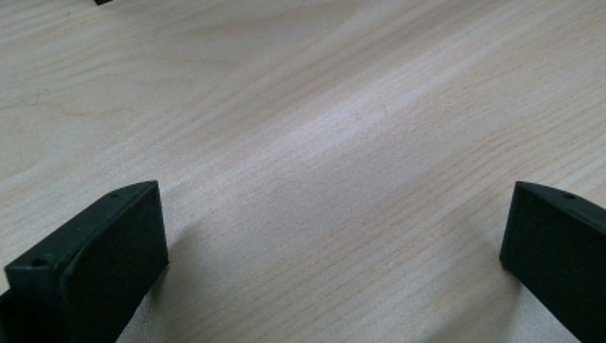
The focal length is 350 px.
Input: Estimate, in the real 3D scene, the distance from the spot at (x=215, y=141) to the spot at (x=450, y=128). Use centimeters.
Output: 10.5 centimeters
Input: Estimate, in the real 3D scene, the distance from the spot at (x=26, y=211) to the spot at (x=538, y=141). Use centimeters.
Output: 21.9 centimeters
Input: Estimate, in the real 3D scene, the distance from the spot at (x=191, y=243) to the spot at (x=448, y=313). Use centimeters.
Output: 9.7 centimeters
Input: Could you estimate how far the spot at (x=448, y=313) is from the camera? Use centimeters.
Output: 12.2 centimeters
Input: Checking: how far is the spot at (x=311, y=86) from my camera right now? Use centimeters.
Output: 17.0 centimeters
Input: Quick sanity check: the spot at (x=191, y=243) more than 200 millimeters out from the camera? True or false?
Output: false
